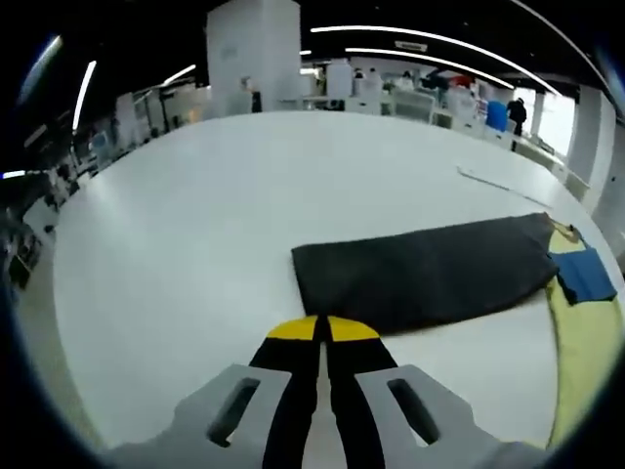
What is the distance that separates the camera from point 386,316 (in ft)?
0.427

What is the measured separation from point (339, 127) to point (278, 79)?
2.352 metres

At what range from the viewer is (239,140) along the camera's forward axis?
542 mm

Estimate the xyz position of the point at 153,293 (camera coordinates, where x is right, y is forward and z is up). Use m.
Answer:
(-0.163, 0.145, -0.062)

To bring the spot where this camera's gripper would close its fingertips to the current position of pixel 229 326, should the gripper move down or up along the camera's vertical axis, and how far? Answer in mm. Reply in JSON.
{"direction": "down", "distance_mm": 22}

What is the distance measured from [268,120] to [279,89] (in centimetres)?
203.4

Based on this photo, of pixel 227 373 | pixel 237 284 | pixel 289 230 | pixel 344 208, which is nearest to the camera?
pixel 227 373

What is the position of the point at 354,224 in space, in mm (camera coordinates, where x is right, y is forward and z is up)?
(36, 221, 6)

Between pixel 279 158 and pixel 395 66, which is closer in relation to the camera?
pixel 279 158

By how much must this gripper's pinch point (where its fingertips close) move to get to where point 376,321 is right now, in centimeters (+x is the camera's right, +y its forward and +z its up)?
(4.0, 0.2, -1.2)

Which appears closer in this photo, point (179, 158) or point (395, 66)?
point (179, 158)

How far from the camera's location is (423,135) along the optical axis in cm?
57.8

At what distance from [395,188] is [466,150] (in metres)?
0.431

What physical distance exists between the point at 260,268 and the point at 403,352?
135 millimetres

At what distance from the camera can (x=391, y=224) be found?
0.221 m

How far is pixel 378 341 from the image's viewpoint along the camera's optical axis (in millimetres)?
83

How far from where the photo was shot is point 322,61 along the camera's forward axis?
452.9cm

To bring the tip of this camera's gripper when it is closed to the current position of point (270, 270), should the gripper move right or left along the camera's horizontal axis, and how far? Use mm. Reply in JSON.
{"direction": "left", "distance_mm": 42}

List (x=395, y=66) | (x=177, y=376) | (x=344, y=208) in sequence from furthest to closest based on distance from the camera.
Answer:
(x=395, y=66) → (x=344, y=208) → (x=177, y=376)

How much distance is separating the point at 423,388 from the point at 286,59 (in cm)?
322.8

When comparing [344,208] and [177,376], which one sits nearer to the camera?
[177,376]

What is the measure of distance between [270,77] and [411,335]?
111.84 inches

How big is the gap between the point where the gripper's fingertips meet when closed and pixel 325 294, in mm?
22

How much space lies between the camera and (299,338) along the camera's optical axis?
8.7 centimetres

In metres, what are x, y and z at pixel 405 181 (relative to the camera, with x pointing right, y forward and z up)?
(0.133, 0.303, 0.076)

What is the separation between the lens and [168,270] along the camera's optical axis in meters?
0.170

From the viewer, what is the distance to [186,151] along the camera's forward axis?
0.532 metres
